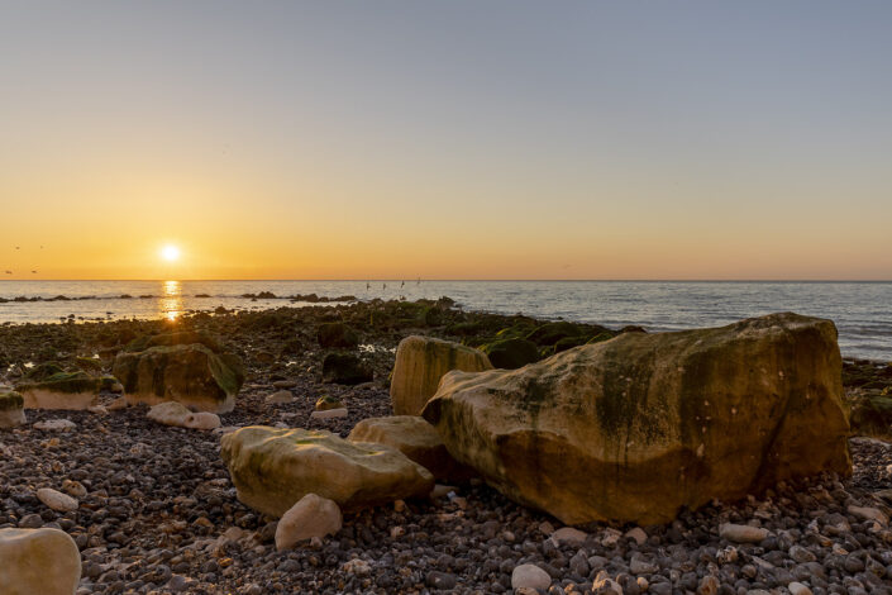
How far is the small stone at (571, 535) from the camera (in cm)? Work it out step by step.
Edges: (551, 535), (586, 540)
Actual size ~ 30.4 cm
Size in pixels = sqrt((586 - 551)**2 + (540 - 535)**2) = 35 px
Focal length ~ 550 px
Depth = focal length * actual size / size in pixels = 550 * 30.4 / 35 = 477.7 cm
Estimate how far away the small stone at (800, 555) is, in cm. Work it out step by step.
Edges: (788, 549), (815, 561)
Actual size ~ 21.4 cm
Size in pixels = sqrt((815 - 788)**2 + (561 - 549)**2) = 30 px
Depth = focal length * actual size / size in pixels = 550 * 21.4 / 30 = 392.3 cm
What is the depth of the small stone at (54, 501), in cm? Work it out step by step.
Edges: (36, 492), (77, 509)
Actual size ~ 41.8 cm
Size in pixels = sqrt((77 - 36)**2 + (509 - 492)**2) = 44 px
Depth = focal length * actual size / size in pixels = 550 * 41.8 / 44 = 522.5 cm
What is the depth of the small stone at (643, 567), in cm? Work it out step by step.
Edges: (629, 564), (658, 569)
Actual size ~ 21.2 cm
Size in pixels = sqrt((658 - 629)**2 + (569 - 564)**2) = 29 px
Depth = focal length * actual size / size in pixels = 550 * 21.2 / 29 = 402.1 cm
